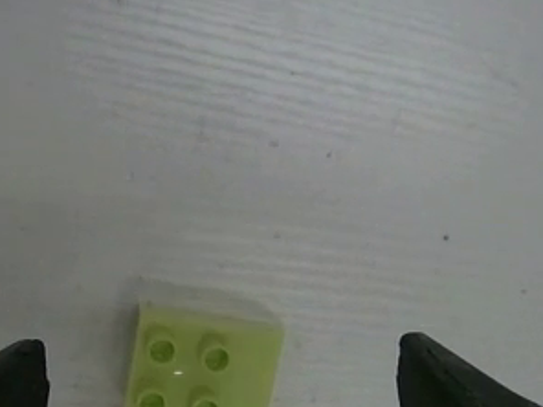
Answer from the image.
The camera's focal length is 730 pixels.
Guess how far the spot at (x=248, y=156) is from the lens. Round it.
The spot at (x=248, y=156) appears at a camera distance of 0.23 metres.
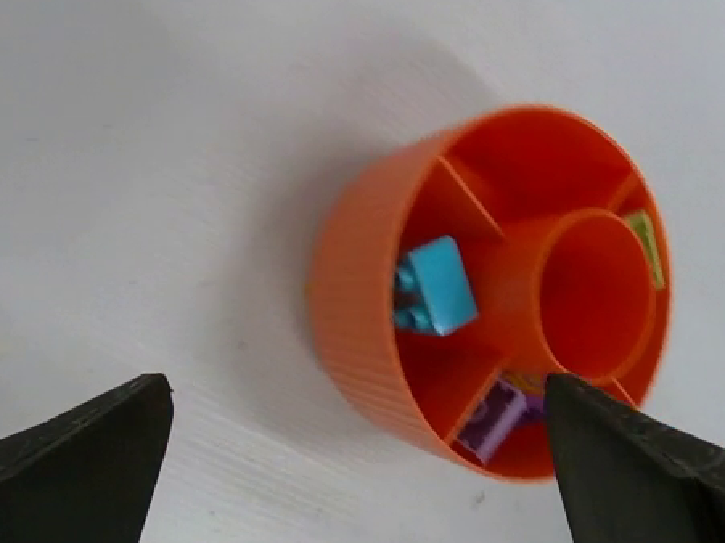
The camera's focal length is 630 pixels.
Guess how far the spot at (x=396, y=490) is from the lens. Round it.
The spot at (x=396, y=490) appears at a camera distance of 0.32 metres.
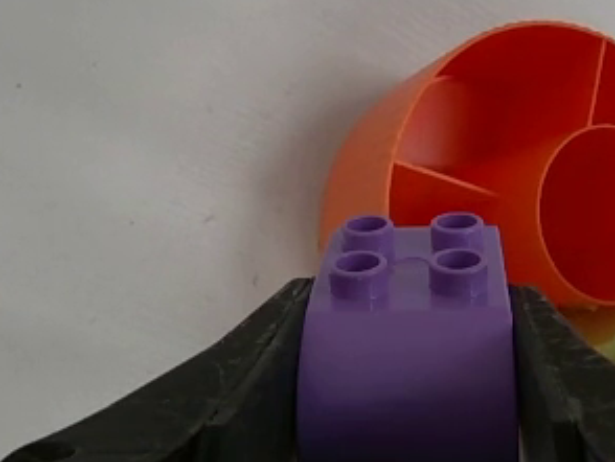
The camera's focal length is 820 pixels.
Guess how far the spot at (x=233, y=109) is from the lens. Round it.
The spot at (x=233, y=109) appears at a camera distance of 0.35 metres.
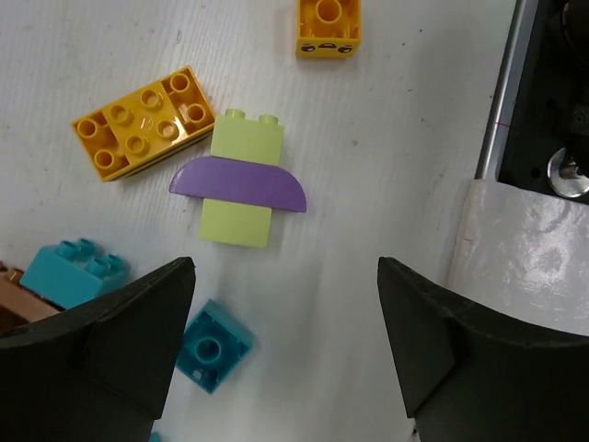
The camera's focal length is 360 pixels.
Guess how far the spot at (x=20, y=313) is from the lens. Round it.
The spot at (x=20, y=313) appears at a camera distance of 0.16 metres.
